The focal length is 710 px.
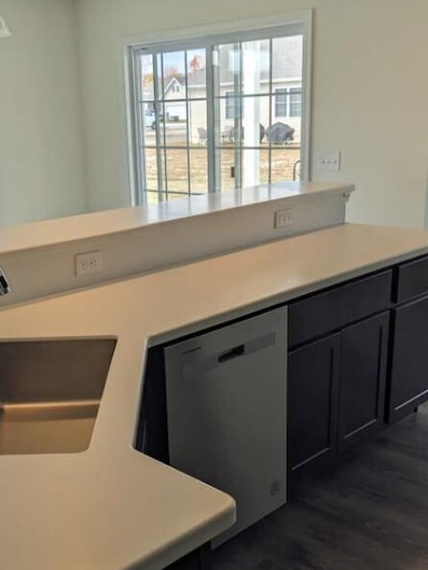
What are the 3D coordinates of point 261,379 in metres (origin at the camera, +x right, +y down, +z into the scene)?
(0.16, 0.33, 2.44)

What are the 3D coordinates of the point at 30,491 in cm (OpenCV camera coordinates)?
(-32, 36, 119)

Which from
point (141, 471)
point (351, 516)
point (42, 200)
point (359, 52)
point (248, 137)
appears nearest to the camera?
point (141, 471)

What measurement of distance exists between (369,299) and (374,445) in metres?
0.78

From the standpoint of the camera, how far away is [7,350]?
2.01 m

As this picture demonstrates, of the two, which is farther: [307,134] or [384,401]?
[307,134]

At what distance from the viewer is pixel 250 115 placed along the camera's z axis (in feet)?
17.7

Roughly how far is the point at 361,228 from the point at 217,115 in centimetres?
238

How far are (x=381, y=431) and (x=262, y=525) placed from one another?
2.75 ft

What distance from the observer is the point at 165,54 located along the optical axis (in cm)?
592

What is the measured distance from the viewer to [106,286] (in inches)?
103

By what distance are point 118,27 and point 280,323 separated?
4.44 metres

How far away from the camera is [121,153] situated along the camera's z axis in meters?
6.41

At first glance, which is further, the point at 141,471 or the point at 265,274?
the point at 265,274

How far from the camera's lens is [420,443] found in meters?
3.29

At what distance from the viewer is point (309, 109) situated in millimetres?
4916

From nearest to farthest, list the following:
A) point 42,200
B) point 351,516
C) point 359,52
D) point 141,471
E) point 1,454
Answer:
point 141,471 → point 1,454 → point 351,516 → point 359,52 → point 42,200

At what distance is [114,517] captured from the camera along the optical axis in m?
1.10

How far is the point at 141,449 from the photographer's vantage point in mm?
1774

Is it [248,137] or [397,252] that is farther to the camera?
[248,137]

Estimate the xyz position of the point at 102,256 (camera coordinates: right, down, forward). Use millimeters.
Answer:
(-419, -105, 2665)

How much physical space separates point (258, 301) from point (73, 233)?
77cm

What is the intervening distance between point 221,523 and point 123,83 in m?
5.57
